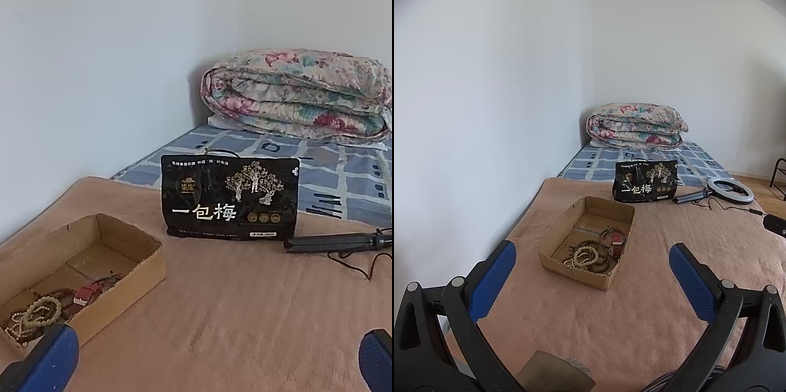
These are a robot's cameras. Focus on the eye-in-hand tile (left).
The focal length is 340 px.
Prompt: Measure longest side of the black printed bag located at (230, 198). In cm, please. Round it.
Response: 24 centimetres

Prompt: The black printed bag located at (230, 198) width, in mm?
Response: 153 millimetres

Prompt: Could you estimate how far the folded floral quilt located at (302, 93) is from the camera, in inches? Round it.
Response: 44 inches

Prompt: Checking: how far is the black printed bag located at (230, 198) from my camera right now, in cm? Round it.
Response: 58 centimetres

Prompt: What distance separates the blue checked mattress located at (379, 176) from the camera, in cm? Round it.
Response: 92 centimetres

